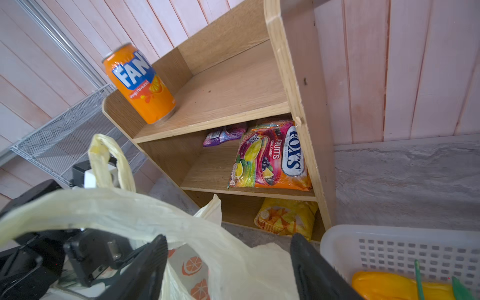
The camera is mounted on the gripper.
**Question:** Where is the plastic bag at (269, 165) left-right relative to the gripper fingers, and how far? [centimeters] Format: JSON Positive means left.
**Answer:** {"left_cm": -7.0}

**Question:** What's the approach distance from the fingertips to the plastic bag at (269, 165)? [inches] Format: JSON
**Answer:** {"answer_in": 6.8}

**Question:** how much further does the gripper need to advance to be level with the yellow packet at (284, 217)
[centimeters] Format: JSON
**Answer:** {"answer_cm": 20.4}

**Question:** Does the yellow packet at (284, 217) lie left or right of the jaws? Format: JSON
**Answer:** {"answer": "right"}

